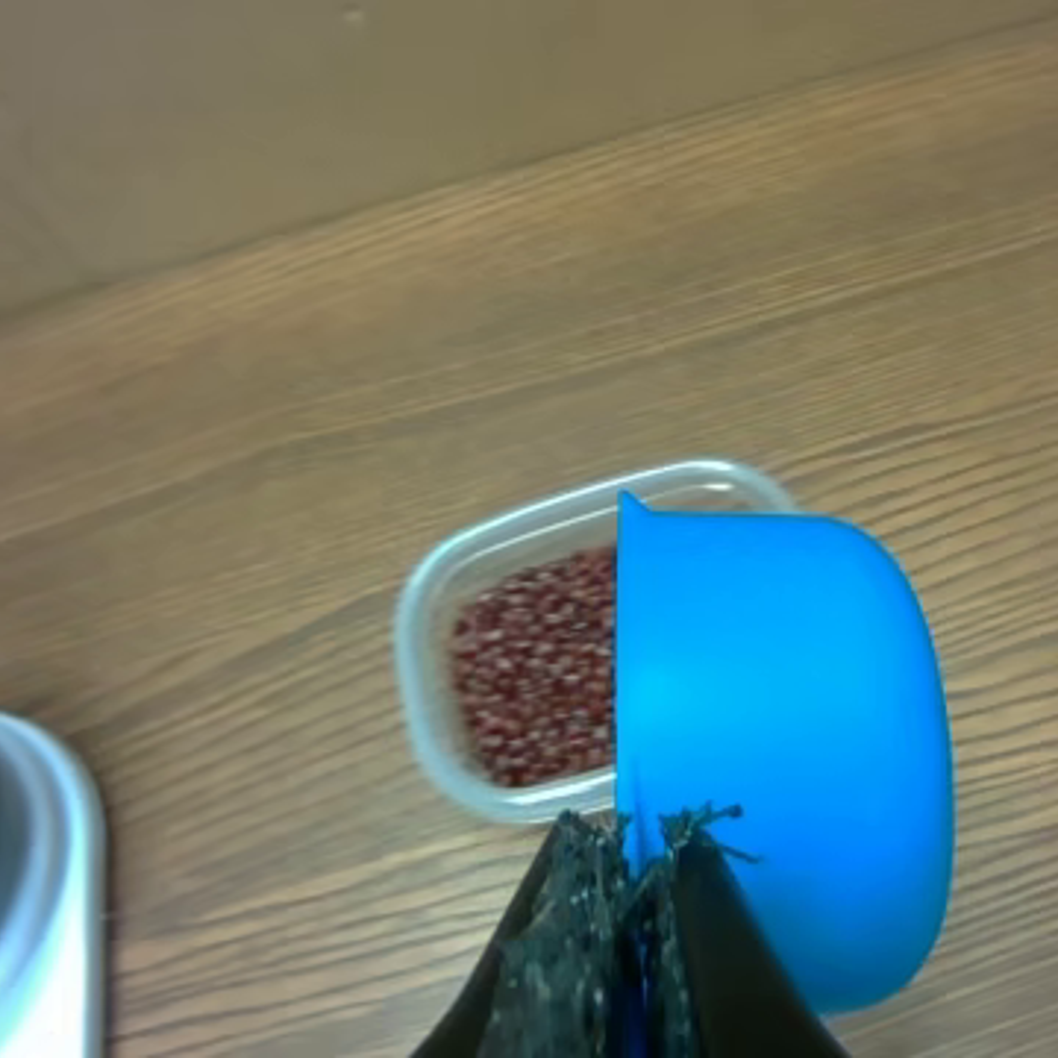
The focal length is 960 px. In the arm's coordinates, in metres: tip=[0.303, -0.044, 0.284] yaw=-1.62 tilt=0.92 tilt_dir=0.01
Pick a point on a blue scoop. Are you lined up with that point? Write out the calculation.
Blue scoop: at (777, 665)
Spot straight below the gripper: (720, 986)
Error right in the picture: about 0.014 m
Error up in the picture: about 0.022 m
Picture right, in the arm's axes = (cos(yaw), sin(yaw)) = (cos(-1.62), sin(-1.62)) = (-0.049, -0.999)
Picture up, in the arm's axes = (-sin(yaw), cos(yaw)) = (0.999, -0.049)
Move = error right * picture right + error up * picture up = 0.014 * (-0.049, -0.999) + 0.022 * (0.999, -0.049) = (0.021, -0.015) m
New position = tip + move = (0.303, -0.044) + (0.021, -0.015) = (0.324, -0.059) m
Length of the move = sqrt(0.021^2 + (-0.015)^2) = 0.026 m
Lined up (within 0.02 m)? 0.026 >= 0.02, so no
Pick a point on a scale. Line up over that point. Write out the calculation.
Scale: at (7, 1000)
Spot straight below the gripper: (720, 986)
Error right in the picture: about -0.264 m
Error up in the picture: about -0.007 m
Picture right, in the arm's axes = (cos(yaw), sin(yaw)) = (cos(-1.62), sin(-1.62)) = (-0.049, -0.999)
Picture up, in the arm's axes = (-sin(yaw), cos(yaw)) = (0.999, -0.049)
Move = error right * picture right + error up * picture up = -0.264 * (-0.049, -0.999) + (-0.007) * (0.999, -0.049) = (0.006, 0.264) m
New position = tip + move = (0.303, -0.044) + (0.006, 0.264) = (0.309, 0.220) m
Length of the move = sqrt(0.006^2 + 0.264^2) = 0.264 m
Lined up before the move (within 0.02 m)? 0.264 >= 0.02, so no
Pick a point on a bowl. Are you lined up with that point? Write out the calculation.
Bowl: at (556, 527)
Spot straight below the gripper: (720, 986)
Error right in the picture: about -0.059 m
Error up in the picture: about 0.163 m
Picture right, in the arm's axes = (cos(yaw), sin(yaw)) = (cos(-1.62), sin(-1.62)) = (-0.049, -0.999)
Picture up, in the arm's axes = (-sin(yaw), cos(yaw)) = (0.999, -0.049)
Move = error right * picture right + error up * picture up = -0.059 * (-0.049, -0.999) + 0.163 * (0.999, -0.049) = (0.166, 0.051) m
New position = tip + move = (0.303, -0.044) + (0.166, 0.051) = (0.469, 0.007) m
Length of the move = sqrt(0.166^2 + 0.051^2) = 0.174 m
Lined up (within 0.02 m)? 0.174 >= 0.02, so no
